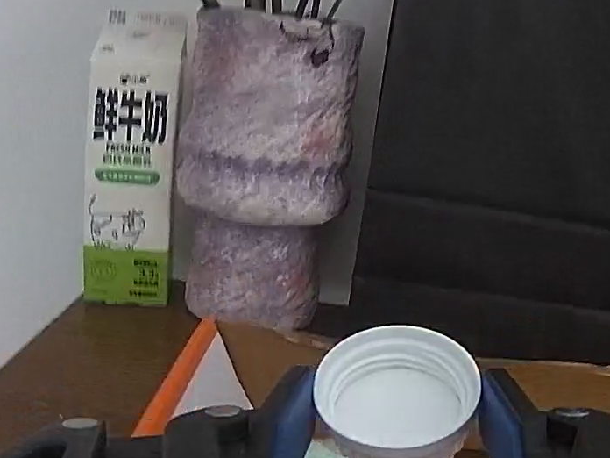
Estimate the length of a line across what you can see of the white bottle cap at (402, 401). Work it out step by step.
Physical size: about 3.4 cm
Endpoints: (317, 370), (467, 426)
Size in pixels = sqrt((467 - 317)^2 + (426 - 370)^2) = 160 px
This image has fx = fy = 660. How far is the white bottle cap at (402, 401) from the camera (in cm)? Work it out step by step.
Depth = focal length * physical size / size in pixels = 660 * 3.4 / 160 = 14.0 cm
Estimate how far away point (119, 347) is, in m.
0.427
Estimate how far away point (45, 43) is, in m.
0.531
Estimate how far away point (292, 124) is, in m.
0.426
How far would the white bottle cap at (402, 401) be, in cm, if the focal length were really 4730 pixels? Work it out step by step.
Depth = focal length * physical size / size in pixels = 4730 * 3.4 / 160 = 100.5 cm
